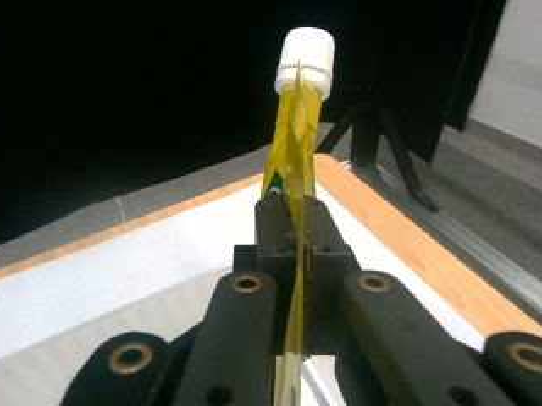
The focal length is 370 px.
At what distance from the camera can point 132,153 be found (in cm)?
114.1

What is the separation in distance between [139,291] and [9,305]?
132mm

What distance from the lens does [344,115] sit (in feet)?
4.69

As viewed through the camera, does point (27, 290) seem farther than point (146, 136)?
No

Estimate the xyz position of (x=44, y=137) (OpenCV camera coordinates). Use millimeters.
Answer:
(-623, -180, 983)

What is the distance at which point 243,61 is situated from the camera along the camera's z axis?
1137mm

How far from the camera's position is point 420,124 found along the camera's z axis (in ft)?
4.35

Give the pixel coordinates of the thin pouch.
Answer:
(292, 144)

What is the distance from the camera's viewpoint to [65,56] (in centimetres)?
89.5

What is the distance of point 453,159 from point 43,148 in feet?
4.97

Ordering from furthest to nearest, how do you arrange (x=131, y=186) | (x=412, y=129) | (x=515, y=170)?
(x=515, y=170) > (x=412, y=129) > (x=131, y=186)

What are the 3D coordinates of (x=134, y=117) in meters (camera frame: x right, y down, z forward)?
(-0.405, -0.254, 1.075)

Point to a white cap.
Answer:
(305, 58)

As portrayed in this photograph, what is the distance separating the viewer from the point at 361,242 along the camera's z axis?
0.39 m

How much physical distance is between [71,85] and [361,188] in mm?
842

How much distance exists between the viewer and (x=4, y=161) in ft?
3.17

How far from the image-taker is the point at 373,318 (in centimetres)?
6.1

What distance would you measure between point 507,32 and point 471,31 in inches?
20.65

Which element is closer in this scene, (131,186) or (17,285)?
(17,285)
